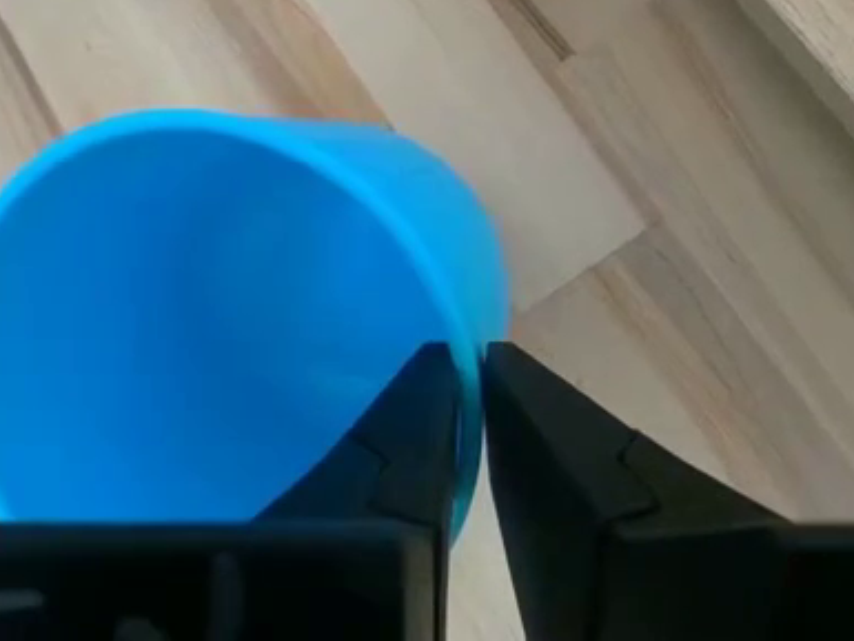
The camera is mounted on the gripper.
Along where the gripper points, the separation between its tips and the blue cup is 57 mm.
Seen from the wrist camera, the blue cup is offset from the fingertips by 54 mm left.
